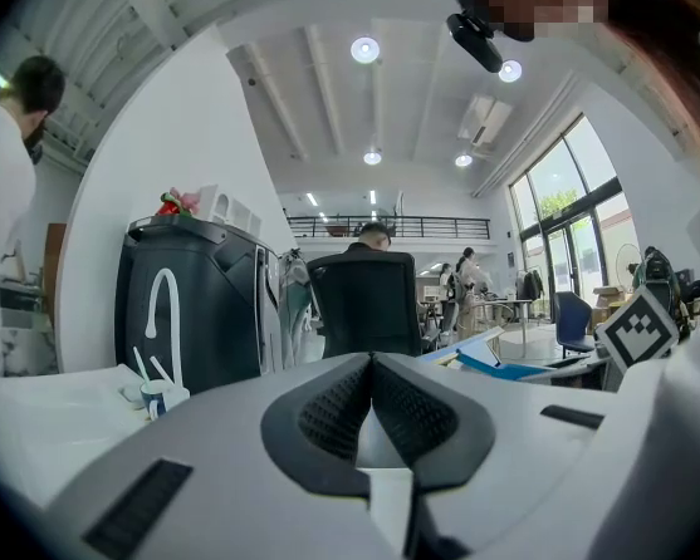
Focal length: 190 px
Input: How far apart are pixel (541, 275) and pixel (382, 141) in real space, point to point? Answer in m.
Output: around 6.87 m
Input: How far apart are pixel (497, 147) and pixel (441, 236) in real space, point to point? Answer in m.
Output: around 3.73 m
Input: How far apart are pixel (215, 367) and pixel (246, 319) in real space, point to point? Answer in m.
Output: around 0.24 m
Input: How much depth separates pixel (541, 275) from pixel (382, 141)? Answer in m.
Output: around 1.64 m
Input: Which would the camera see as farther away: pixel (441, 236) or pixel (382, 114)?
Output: pixel (441, 236)
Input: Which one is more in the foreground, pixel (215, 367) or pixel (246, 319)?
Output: pixel (215, 367)
